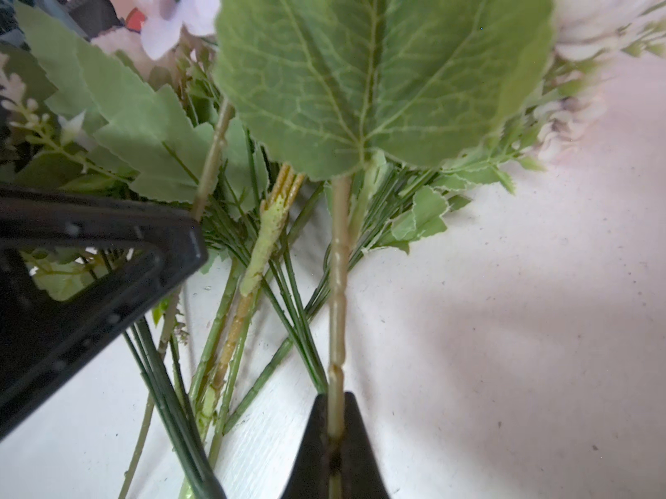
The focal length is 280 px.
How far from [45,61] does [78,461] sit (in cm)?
24.8

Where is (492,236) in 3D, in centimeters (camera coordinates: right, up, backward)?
(9.1, 0.7, -16.0)

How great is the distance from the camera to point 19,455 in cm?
22.8

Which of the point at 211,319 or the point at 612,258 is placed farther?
the point at 211,319

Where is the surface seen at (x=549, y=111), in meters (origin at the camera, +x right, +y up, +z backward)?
(0.083, 0.050, -0.107)

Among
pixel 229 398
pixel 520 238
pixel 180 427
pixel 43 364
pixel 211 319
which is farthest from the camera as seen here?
pixel 211 319

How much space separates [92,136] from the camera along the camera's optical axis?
0.11 meters

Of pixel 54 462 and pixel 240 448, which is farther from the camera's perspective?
pixel 54 462

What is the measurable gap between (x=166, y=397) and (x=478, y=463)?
14.6 centimetres

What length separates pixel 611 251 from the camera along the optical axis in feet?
0.46

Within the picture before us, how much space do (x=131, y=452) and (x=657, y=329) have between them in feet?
1.01

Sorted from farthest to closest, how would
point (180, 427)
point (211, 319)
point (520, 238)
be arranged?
point (211, 319)
point (520, 238)
point (180, 427)

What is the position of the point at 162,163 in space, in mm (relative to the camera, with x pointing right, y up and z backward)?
(-75, 35, -123)

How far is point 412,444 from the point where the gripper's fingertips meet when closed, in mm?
76

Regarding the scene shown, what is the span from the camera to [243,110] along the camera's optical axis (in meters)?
0.06

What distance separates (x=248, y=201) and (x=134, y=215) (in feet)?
0.21

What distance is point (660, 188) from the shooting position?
140mm

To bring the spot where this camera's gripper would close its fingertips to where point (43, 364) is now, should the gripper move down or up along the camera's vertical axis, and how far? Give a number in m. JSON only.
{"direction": "up", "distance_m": 0.021}

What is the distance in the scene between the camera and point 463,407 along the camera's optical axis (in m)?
0.14

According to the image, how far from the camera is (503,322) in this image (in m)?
0.14

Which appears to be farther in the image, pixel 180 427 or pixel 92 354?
pixel 180 427

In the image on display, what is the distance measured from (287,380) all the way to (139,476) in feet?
0.39

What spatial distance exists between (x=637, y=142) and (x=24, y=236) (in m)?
0.26

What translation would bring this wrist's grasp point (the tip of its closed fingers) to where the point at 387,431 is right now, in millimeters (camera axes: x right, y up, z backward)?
(29, -40, -54)

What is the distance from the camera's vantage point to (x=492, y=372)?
140mm

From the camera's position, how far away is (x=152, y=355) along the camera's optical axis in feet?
0.41

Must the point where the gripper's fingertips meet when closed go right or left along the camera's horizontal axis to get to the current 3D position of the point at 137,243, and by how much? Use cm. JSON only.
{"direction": "left", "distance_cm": 6.1}
